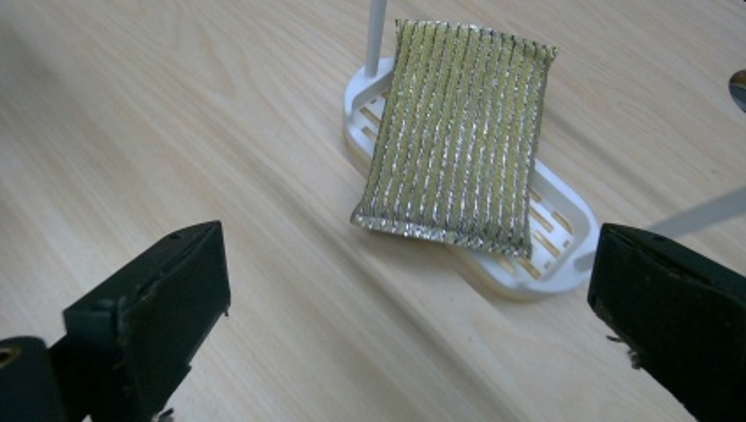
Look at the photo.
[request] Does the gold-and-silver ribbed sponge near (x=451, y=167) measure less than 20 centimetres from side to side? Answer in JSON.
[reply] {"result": true}
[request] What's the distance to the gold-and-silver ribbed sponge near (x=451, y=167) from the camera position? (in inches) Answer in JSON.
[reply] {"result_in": 7.9}
